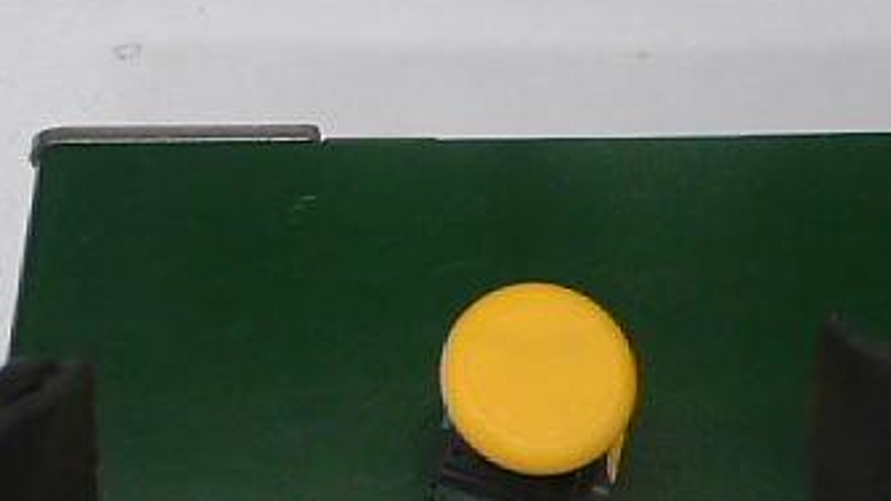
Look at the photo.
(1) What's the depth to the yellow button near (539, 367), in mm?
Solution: Maybe 278mm.
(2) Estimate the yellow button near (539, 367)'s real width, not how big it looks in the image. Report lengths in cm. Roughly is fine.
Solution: Roughly 4cm.
